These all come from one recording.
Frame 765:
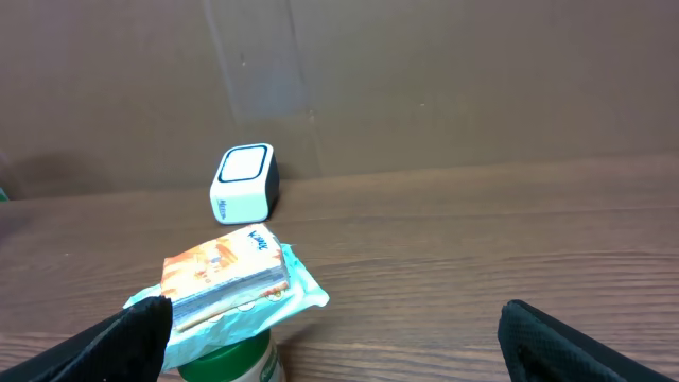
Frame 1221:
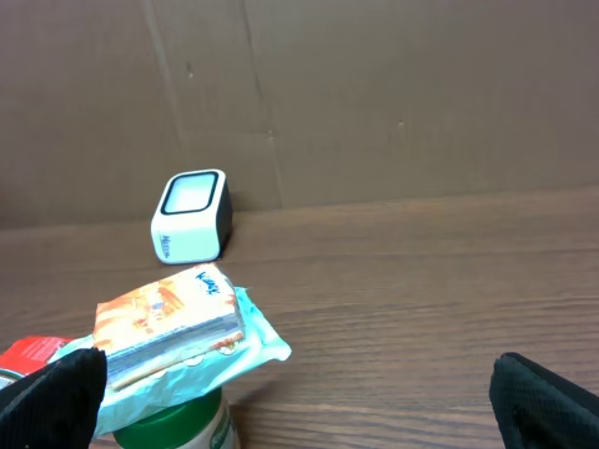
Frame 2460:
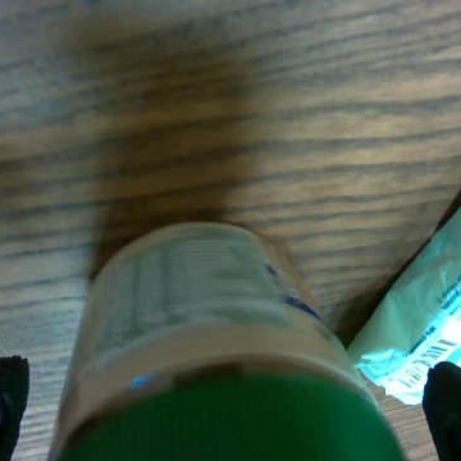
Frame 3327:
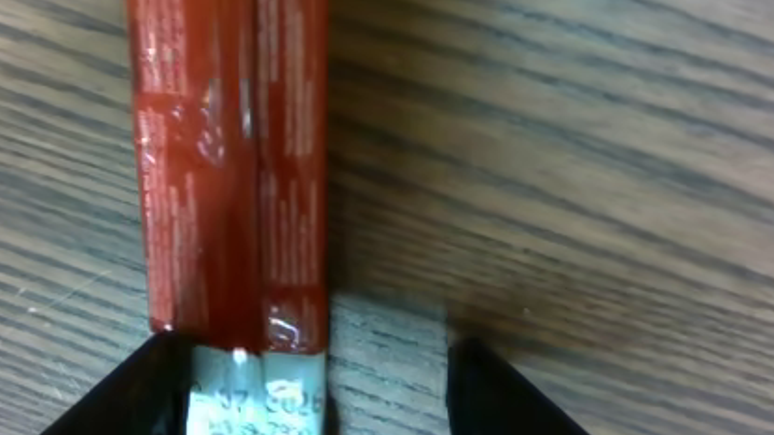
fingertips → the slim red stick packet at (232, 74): 5 centimeters.
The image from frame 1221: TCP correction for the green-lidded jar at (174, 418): Left: 7 centimeters and down: 11 centimeters.
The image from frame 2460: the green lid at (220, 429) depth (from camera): 6 centimeters.
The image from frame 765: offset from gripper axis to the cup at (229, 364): Left: 7 centimeters and down: 12 centimeters.
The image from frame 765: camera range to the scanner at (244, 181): 52 centimeters.
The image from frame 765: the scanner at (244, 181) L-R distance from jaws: Left: 14 centimeters.
